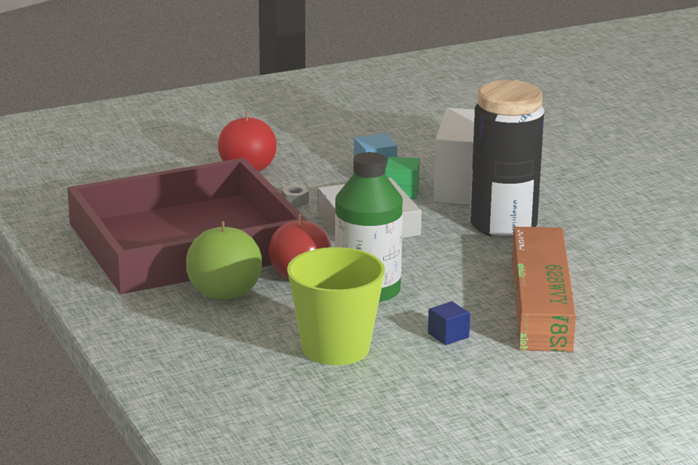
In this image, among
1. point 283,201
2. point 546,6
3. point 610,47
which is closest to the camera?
point 283,201

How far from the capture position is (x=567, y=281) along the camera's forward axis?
161.2 centimetres

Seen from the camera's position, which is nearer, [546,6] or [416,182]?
[416,182]

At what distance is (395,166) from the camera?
1.860 meters

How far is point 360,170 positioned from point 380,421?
10.33 inches

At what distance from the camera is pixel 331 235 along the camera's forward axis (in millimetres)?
1783

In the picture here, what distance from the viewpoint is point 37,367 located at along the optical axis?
126.92 inches

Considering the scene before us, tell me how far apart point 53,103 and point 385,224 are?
2918 mm

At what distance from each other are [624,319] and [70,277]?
0.530 meters

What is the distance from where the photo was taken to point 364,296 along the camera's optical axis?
4.962 ft

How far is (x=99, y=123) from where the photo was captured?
2.050m

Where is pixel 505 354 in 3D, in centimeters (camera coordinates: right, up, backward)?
(14.0, -10.9, -156.4)

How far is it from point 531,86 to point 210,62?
9.877ft

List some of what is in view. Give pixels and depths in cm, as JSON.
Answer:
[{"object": "cube", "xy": [448, 322], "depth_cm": 156.9}, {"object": "cup", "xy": [336, 313], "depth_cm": 151.3}]

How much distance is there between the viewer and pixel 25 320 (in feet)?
11.104

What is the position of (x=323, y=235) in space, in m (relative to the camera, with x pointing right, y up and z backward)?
(-0.025, -0.002, -1.674)

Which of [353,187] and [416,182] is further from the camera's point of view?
[416,182]

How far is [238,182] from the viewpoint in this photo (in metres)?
1.858
